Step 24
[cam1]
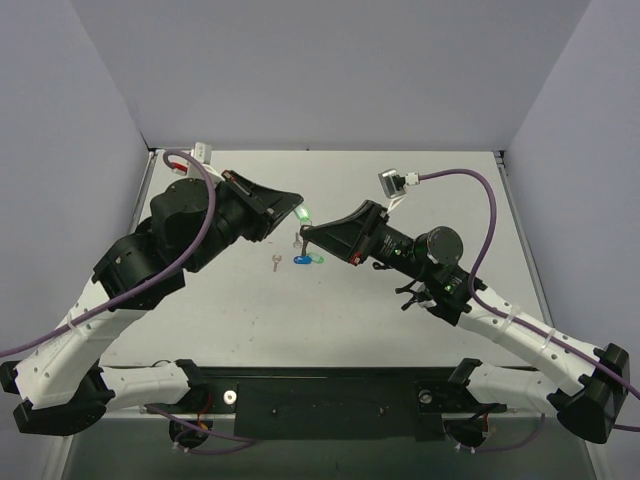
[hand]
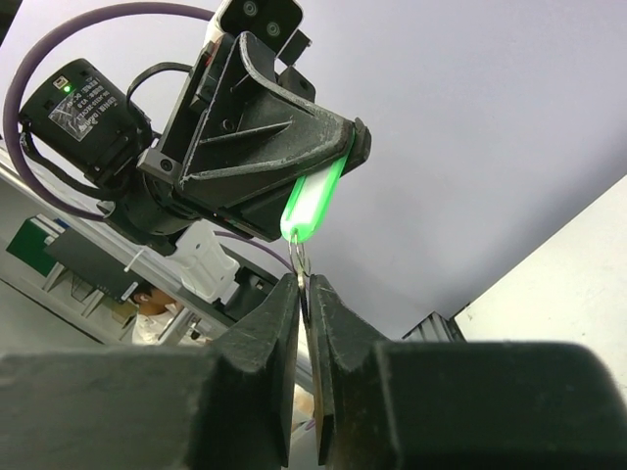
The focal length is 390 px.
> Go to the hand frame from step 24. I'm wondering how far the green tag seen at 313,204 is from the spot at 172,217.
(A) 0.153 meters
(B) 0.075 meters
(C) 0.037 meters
A
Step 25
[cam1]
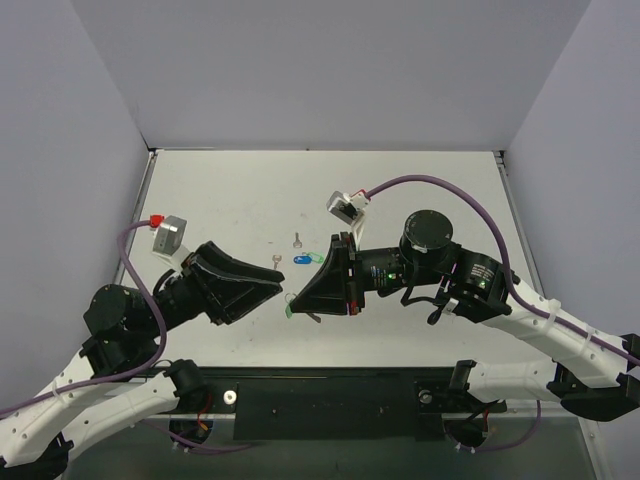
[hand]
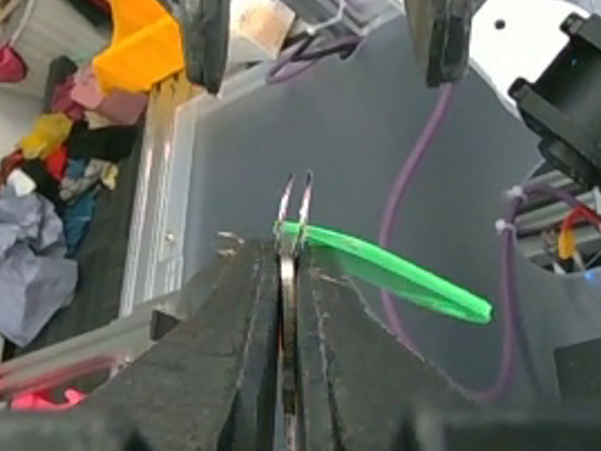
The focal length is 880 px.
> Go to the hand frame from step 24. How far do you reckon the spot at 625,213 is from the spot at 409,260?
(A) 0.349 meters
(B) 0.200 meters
A
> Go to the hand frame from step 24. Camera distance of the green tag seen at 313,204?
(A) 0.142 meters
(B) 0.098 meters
A
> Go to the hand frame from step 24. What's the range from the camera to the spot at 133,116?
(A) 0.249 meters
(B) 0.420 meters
A
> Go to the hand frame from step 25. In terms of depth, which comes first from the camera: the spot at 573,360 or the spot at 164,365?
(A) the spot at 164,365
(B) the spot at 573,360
A
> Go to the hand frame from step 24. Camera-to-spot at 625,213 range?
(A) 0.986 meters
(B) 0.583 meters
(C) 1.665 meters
B
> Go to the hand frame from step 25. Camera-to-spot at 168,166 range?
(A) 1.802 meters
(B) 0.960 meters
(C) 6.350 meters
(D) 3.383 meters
B
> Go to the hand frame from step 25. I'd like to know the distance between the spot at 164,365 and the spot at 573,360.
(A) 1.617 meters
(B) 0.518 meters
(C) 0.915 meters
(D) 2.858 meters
B
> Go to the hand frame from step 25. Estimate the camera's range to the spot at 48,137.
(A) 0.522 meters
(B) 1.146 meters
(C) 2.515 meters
C
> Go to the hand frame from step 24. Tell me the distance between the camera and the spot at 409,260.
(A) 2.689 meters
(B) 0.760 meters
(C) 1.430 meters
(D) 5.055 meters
B
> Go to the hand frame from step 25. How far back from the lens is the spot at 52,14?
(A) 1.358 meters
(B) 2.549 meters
B
